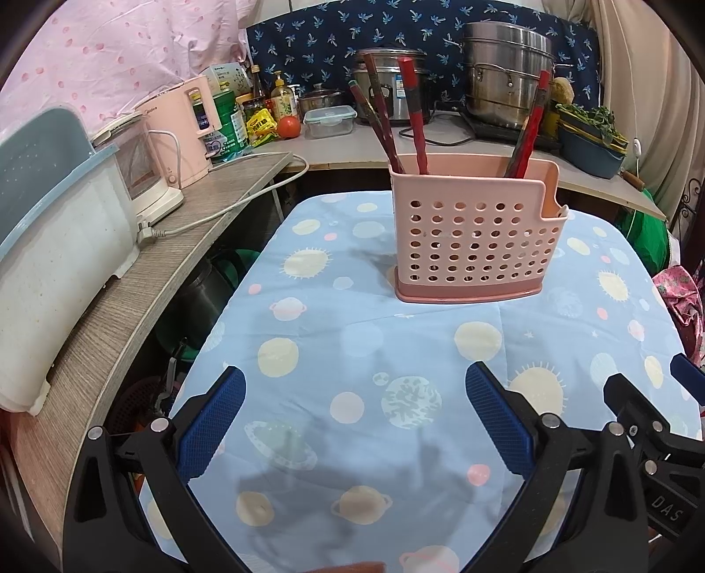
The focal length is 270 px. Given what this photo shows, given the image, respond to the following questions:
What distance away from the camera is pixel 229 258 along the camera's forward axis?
1.894 feet

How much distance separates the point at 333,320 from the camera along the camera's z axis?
292 mm

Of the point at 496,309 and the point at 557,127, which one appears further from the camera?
the point at 557,127

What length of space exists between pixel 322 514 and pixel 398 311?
0.22m

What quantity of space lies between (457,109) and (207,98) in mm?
930

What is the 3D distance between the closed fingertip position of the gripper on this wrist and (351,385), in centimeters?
12.0

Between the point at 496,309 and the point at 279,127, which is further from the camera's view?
the point at 279,127

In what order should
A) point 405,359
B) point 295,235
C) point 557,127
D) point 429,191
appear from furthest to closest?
point 557,127 → point 295,235 → point 405,359 → point 429,191

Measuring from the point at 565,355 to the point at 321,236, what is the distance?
0.37 m

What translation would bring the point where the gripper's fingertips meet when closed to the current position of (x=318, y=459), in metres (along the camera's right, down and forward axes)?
(-0.029, 0.109, 0.059)

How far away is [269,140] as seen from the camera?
749 millimetres

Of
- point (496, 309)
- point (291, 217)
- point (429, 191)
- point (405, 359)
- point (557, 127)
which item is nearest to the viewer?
point (429, 191)

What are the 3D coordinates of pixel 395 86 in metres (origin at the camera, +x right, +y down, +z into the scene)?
(0.120, -0.570, 0.616)

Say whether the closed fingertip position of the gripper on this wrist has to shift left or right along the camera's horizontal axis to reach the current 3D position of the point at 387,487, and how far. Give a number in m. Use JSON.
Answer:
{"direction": "right", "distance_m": 0.026}

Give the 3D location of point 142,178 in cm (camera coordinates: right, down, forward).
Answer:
(-50.5, -25.6, 46.2)

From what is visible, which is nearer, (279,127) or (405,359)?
(405,359)

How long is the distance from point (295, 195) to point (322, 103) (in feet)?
1.39

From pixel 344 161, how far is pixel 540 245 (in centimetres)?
42.9

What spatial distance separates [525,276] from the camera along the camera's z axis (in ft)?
0.86

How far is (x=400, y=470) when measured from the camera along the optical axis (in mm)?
176

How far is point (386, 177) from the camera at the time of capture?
0.55m

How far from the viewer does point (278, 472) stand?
0.18 metres

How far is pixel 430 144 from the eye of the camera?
574mm

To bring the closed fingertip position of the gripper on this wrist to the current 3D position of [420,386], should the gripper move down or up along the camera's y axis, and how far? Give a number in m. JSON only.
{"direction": "down", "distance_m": 0.056}

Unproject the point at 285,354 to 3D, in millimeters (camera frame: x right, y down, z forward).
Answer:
(-70, 71, 268)

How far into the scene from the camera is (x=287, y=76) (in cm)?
87.9

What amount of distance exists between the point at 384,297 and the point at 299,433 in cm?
17.2
